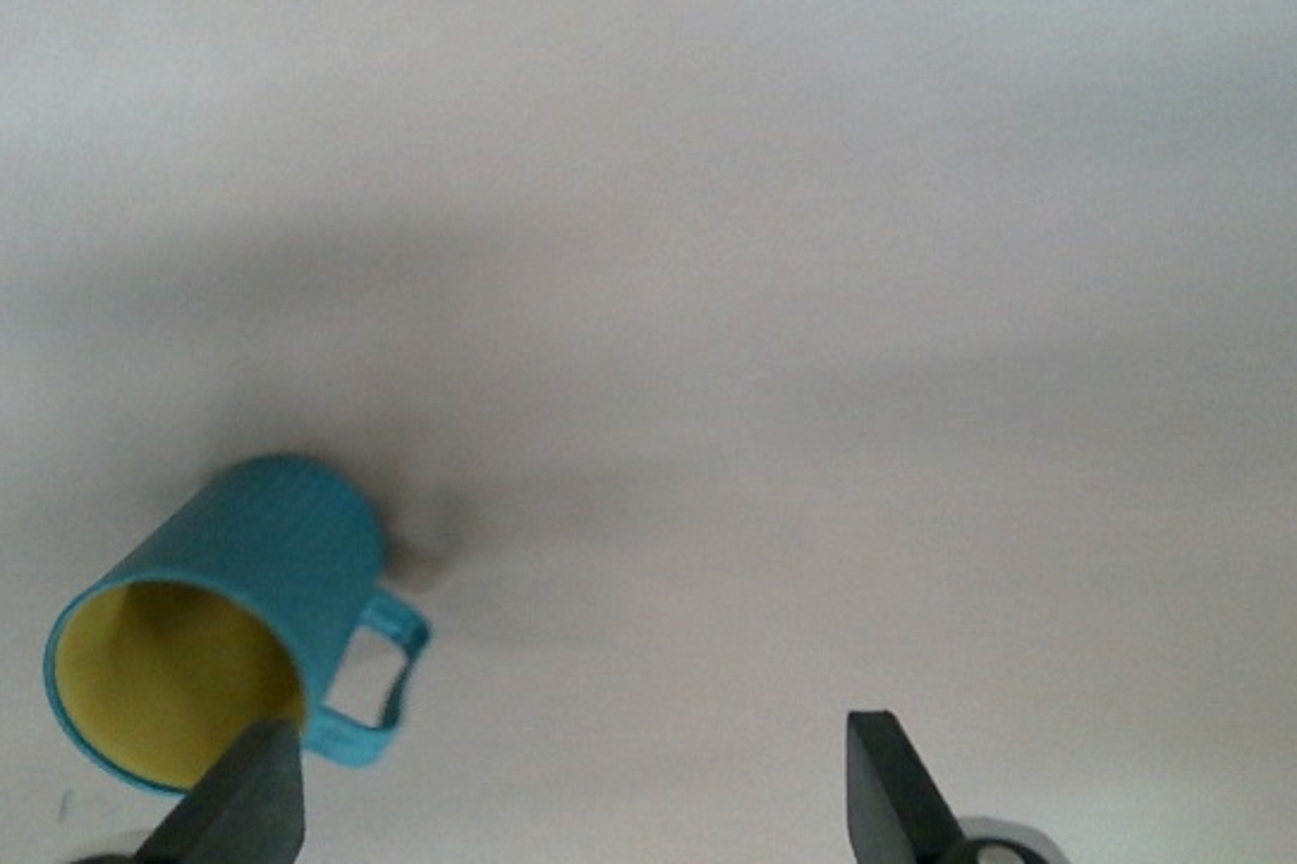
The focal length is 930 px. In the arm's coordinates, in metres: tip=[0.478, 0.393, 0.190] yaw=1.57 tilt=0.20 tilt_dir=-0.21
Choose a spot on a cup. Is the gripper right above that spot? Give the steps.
Cup: at (218, 628)
Spot straight below the gripper: (624, 396)
Gap right in the picture ≈ -0.135 m
Gap up in the picture ≈ -0.062 m
Picture right, in the arm's axes = (cos(yaw), sin(yaw)) = (cos(1.57), sin(1.57)) = (0.001, 1.000)
Picture up, in the arm's axes = (-sin(yaw), cos(yaw)) = (-1.000, 0.001)
Move = gap right × picture right + gap up × picture up = -0.135 × (0.001, 1.000) + (-0.062) × (-1.000, 0.001) = (0.062, -0.135) m
New position = tip + move = (0.478, 0.393) + (0.062, -0.135) = (0.540, 0.258) m
Distance to move = √(0.062² + (-0.135)²) = 0.149 m
Lined up (within 0.02 m)? 0.149 ≥ 0.02, so no
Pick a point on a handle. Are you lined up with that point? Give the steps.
Handle: at (341, 738)
Spot straight below the gripper: (624, 396)
Gap right in the picture ≈ -0.091 m
Gap up in the picture ≈ -0.093 m
Picture right, in the arm's axes = (cos(yaw), sin(yaw)) = (cos(1.57), sin(1.57)) = (0.001, 1.000)
Picture up, in the arm's axes = (-sin(yaw), cos(yaw)) = (-1.000, 0.001)
Move = gap right × picture right + gap up × picture up = -0.091 × (0.001, 1.000) + (-0.093) × (-1.000, 0.001) = (0.093, -0.091) m
New position = tip + move = (0.478, 0.393) + (0.093, -0.091) = (0.571, 0.302) m
Distance to move = √(0.093² + (-0.091)²) = 0.130 m
Lined up (within 0.02 m)? 0.130 ≥ 0.02, so no
